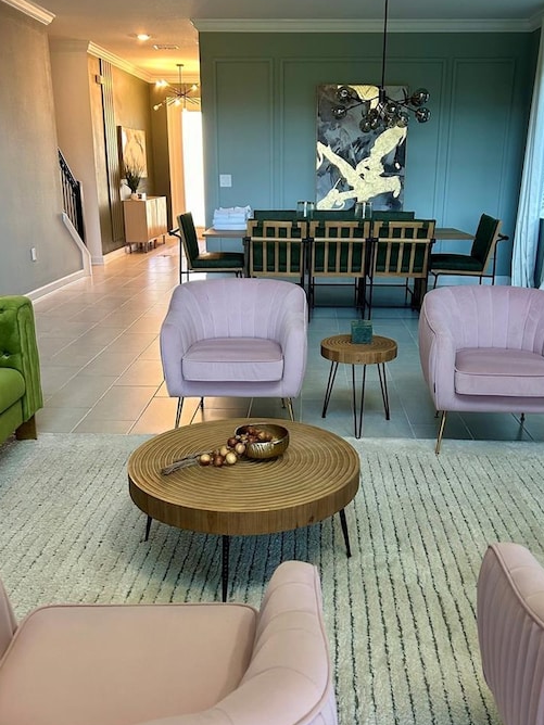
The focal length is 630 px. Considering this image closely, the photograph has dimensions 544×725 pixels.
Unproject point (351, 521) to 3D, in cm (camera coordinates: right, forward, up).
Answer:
(31, 241, -61)

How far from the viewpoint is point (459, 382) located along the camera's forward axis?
113 inches

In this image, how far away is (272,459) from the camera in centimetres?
215

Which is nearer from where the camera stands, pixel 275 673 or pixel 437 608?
pixel 275 673

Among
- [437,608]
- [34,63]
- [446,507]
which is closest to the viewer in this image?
[437,608]

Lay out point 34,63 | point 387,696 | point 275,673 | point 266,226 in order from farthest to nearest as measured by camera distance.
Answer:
point 34,63 → point 266,226 → point 387,696 → point 275,673

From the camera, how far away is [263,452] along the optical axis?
2118 millimetres

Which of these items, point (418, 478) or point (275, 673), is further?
point (418, 478)

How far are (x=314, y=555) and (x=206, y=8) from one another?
230 inches

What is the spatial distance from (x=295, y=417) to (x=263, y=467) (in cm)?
133

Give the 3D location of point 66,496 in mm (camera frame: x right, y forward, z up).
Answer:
(-846, 2628, -554)

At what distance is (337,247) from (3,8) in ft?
12.0

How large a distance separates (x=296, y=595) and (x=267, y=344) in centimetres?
224

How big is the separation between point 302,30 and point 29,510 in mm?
6218

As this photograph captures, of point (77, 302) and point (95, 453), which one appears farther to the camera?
point (77, 302)

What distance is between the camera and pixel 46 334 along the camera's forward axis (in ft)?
17.0

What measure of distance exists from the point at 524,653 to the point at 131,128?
33.7 feet

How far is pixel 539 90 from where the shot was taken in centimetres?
614

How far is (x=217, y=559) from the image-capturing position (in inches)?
87.3

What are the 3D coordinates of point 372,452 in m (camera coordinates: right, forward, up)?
(0.49, 2.99, -0.43)

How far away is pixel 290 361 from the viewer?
3.05 metres

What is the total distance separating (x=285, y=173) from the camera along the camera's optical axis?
24.0ft

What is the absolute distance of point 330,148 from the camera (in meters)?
7.18
